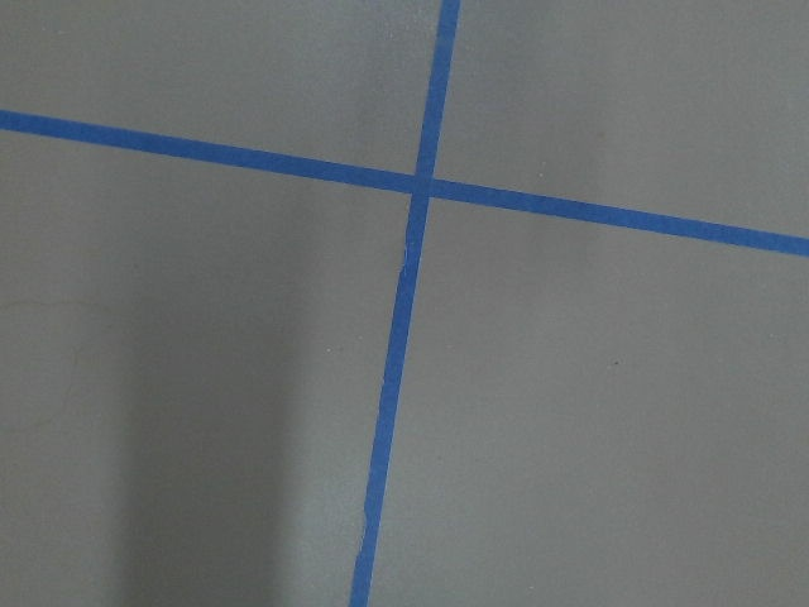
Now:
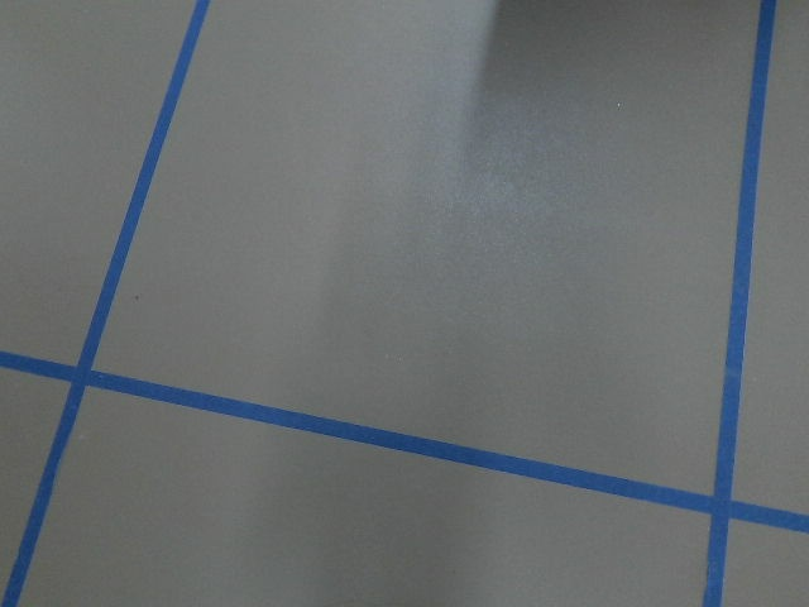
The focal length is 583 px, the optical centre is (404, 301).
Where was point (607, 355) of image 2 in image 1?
[306, 24]
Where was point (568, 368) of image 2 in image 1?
[261, 40]
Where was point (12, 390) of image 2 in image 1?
out of view
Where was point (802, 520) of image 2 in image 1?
[506, 197]
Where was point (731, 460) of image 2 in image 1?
[437, 138]
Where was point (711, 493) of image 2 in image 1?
[414, 174]
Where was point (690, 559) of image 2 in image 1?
[390, 241]
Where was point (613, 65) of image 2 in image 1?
out of view
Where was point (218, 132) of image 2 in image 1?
out of view
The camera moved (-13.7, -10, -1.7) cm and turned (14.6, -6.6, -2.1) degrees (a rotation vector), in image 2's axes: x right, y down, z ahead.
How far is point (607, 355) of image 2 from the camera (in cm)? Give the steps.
Same point in image 1: (306, 24)
Lens distortion: small
Corrected for the turn = (306, 24) rotated by (-14.6, 6.6, 2.1) degrees = (386, 190)
Disparity in x = 386 - 607 = -221 px
Pixels from centre = 386 - 404 = -18 px
Depth = (focal length * move right - pixels from centre * move ahead) / disparity = (583 * (-13.7) - (-18) * (-1.7)) / (-221) = (-7987.1 - 30.6) / (-221) = -8017.7 / (-221) = 36.3 cm
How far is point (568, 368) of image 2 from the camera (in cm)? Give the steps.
Same point in image 1: (261, 40)
Lens distortion: small
Corrected for the turn = (261, 40) rotated by (-14.6, 6.6, 2.1) degrees = (345, 203)
Disparity in x = 345 - 568 = -223 px
Pixels from centre = 345 - 404 = -59 px
Depth = (focal length * move right - pixels from centre * move ahead) / disparity = (583 * (-13.7) - (-59) * (-1.7)) / (-223) = (-7987.1 - 100.3) / (-223) = -8087.4 / (-223) = 36.3 cm
